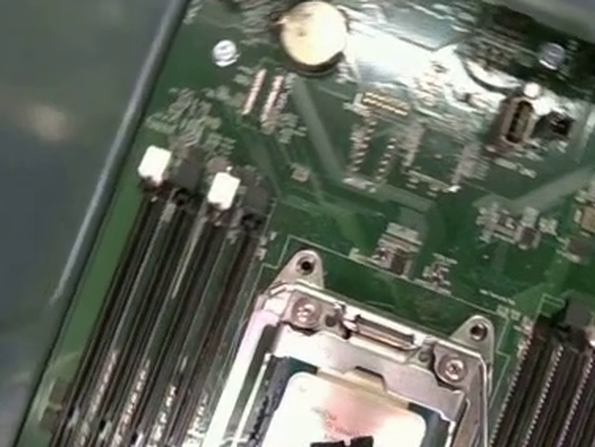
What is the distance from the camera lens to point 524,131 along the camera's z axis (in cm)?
17.8

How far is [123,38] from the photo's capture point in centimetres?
16.3

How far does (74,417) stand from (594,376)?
0.155 metres

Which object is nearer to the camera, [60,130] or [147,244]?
[60,130]

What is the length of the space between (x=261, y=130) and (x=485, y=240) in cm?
7.6

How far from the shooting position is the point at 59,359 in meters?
0.189

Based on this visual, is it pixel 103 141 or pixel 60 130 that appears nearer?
pixel 60 130

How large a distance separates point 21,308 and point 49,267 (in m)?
0.014

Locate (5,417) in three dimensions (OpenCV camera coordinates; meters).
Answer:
(-0.085, 0.057, 0.183)

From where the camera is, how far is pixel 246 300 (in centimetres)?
18.9

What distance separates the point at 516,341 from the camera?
0.621 feet

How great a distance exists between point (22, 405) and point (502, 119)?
16.7 centimetres

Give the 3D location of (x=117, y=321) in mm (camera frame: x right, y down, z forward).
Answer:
(-54, 29, 188)

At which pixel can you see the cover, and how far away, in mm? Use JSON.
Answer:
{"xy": [360, 329], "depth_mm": 184}

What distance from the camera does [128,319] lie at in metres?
0.188

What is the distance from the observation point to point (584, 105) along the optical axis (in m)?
0.191

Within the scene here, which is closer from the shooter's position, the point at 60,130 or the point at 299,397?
the point at 60,130

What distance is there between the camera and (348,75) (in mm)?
192
